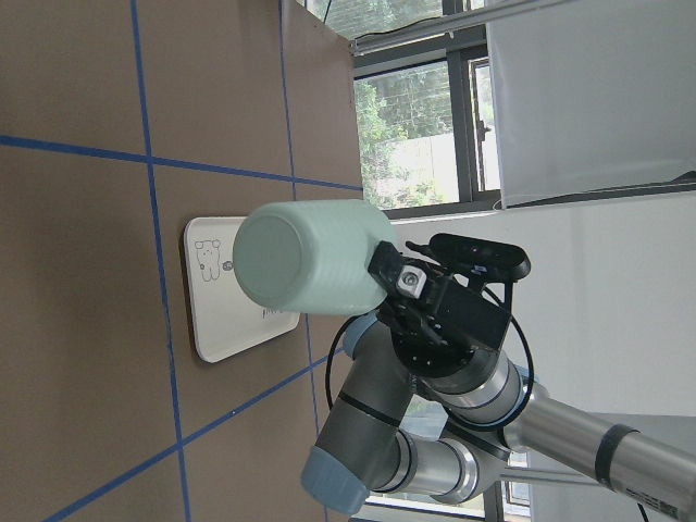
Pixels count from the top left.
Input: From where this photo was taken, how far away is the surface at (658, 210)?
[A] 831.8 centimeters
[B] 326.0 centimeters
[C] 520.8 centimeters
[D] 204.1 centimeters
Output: D
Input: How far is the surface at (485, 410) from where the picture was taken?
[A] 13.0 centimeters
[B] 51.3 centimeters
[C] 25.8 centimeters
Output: B
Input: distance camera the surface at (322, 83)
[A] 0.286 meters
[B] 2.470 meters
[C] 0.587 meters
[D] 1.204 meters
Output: D
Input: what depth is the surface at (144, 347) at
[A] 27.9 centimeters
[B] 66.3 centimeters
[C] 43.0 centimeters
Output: B
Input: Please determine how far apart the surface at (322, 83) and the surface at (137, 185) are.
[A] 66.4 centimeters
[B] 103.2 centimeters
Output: A
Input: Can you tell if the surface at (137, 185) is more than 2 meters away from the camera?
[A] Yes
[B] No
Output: B
